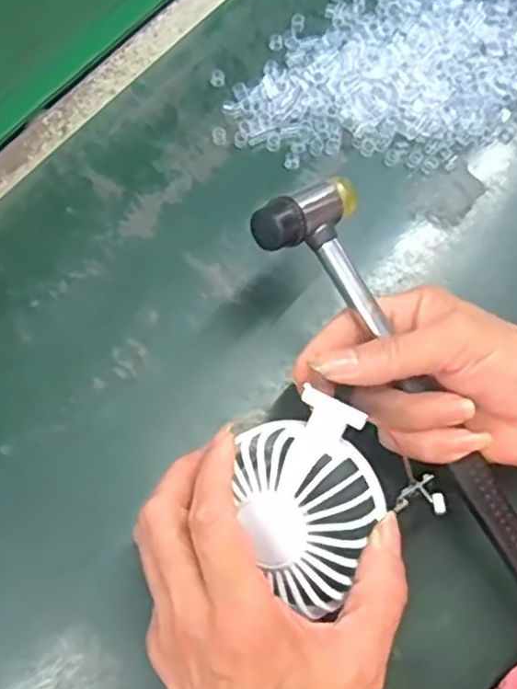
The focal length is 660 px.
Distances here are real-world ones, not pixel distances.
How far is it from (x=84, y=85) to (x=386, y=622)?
36.9cm

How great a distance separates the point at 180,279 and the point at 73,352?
0.077 meters

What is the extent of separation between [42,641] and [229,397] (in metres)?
0.160

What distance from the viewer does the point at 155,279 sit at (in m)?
0.395

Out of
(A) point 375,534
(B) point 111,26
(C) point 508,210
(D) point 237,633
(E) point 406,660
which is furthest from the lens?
(B) point 111,26

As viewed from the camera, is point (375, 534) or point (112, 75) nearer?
point (375, 534)

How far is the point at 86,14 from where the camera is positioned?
0.488 m

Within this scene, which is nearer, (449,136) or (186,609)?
(186,609)

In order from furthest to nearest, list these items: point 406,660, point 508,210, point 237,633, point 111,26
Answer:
1. point 111,26
2. point 508,210
3. point 406,660
4. point 237,633

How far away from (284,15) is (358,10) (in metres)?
0.050

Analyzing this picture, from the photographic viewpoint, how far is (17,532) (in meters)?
0.347

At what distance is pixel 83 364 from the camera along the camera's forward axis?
0.374 metres

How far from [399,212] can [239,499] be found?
0.707ft

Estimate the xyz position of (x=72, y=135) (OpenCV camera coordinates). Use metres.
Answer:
(-0.120, -0.134, 0.414)

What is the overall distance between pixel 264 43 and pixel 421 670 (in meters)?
0.390

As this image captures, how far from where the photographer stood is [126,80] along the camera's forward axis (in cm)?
43.7

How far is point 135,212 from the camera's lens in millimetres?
406

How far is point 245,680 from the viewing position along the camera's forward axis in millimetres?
251

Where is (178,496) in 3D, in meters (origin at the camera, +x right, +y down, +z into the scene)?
(-0.035, 0.066, 0.289)

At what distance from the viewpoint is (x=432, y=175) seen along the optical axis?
1.408 ft

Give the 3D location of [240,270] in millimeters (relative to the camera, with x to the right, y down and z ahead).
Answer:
(-12, -45, 400)

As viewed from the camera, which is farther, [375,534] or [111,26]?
[111,26]

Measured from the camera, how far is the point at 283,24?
17.84 inches
